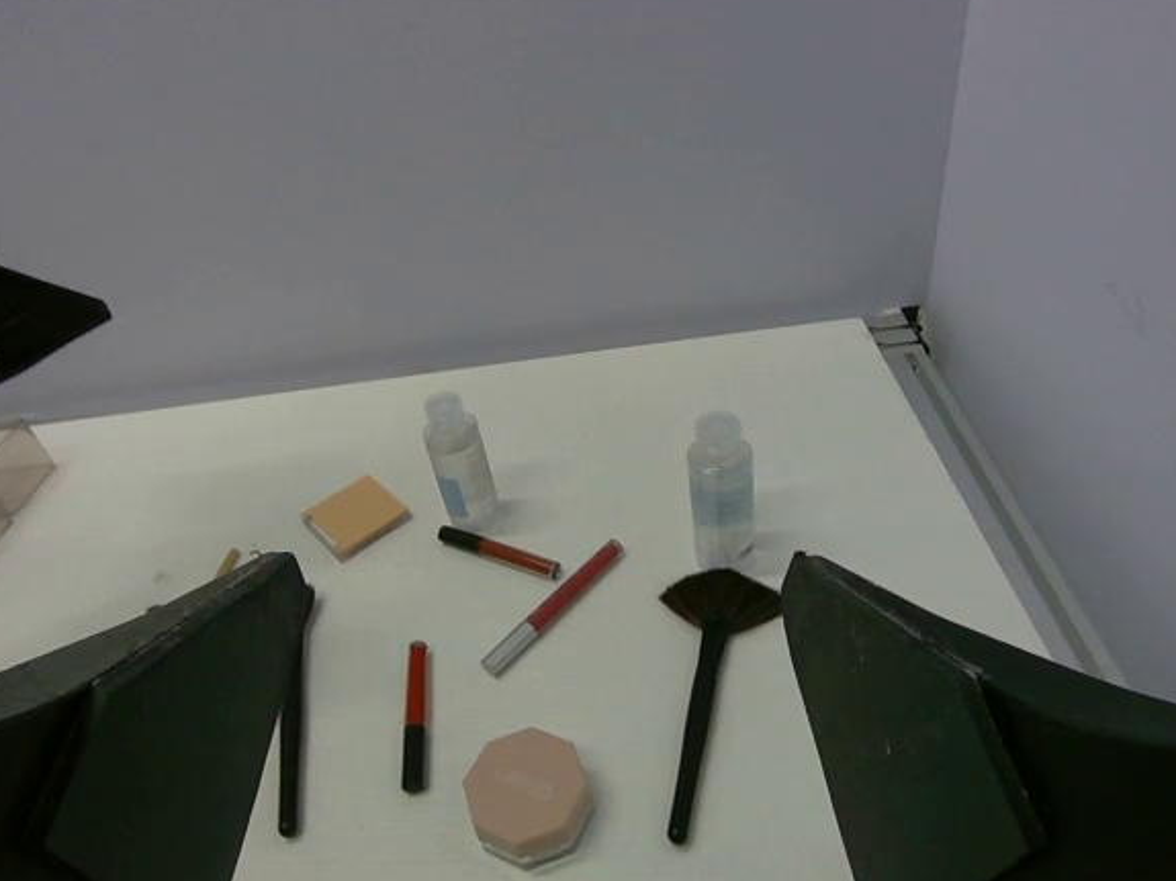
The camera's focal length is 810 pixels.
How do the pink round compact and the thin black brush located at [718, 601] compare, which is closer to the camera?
pink round compact
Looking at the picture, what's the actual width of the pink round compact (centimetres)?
6.2
